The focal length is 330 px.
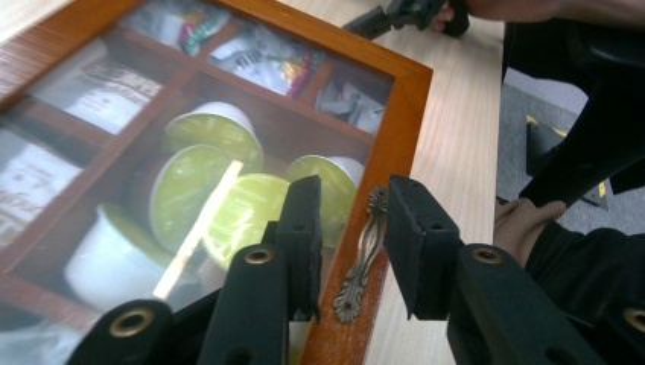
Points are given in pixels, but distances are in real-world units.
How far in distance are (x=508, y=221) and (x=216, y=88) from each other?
0.278 metres

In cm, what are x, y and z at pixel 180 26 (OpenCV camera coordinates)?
(-8.6, -9.4, 19.7)

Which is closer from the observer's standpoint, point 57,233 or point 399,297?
point 57,233

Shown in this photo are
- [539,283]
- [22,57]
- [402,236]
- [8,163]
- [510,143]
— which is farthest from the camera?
[510,143]

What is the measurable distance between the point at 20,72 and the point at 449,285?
0.641 feet

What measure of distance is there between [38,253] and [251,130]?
0.329ft

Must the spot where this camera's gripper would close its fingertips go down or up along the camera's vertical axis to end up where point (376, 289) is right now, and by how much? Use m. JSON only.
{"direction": "down", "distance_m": 0.028}

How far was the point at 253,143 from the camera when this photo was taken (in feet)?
0.553

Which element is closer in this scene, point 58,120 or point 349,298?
point 349,298

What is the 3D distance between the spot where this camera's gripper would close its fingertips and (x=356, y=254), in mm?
18

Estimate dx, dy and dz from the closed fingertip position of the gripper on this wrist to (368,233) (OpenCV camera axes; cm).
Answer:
(0.7, 1.1, 0.9)

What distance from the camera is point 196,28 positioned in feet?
0.654

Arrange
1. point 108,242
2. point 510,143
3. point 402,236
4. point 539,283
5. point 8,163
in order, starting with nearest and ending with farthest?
1. point 402,236
2. point 108,242
3. point 8,163
4. point 539,283
5. point 510,143

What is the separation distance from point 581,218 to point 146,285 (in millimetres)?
1545

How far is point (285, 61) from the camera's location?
0.657 ft

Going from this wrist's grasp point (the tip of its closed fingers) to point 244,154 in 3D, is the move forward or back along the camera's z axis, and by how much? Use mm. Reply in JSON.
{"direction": "forward", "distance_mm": 51}

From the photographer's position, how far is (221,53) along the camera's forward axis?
0.633ft

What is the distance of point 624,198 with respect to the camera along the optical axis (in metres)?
1.364

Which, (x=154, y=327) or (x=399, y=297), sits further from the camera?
(x=399, y=297)

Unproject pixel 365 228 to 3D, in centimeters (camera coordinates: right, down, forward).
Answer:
(1.6, 1.7, 12.5)

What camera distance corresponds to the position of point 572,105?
5.348 feet

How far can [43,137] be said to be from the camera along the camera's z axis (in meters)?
0.135

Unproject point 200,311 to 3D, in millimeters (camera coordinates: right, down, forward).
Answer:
(-25, 26, 67)

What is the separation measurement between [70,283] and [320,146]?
0.386 ft

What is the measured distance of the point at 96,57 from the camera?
173mm

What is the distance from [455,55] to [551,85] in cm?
172.0

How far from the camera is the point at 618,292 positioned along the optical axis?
0.248 m
